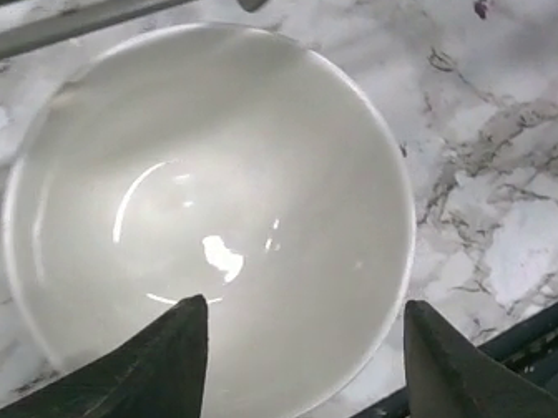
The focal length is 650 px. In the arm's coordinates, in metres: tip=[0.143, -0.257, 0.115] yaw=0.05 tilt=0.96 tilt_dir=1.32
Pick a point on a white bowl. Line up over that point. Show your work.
White bowl: pixel (213, 161)
Going straight down, the gripper lands at: (211, 288)
Gap right in the image ≈ 0.001 m
Gap up in the image ≈ 0.048 m
Image right, in the arm's axes = (cos(yaw), sin(yaw)) = (cos(0.05), sin(0.05)) = (0.999, 0.050)
Image up, in the arm's axes = (-sin(yaw), cos(yaw)) = (-0.050, 0.999)
Move = gap right × image right + gap up × image up = 0.001 × (0.999, 0.050) + 0.048 × (-0.050, 0.999) = (-0.001, 0.048) m
New position = tip + move = (0.143, -0.257) + (-0.001, 0.048) = (0.142, -0.209) m
Distance to move = √((-0.001)² + 0.048²) = 0.048 m
Lined up to begin with (within 0.02 m)? 0.048 ≥ 0.02, so no
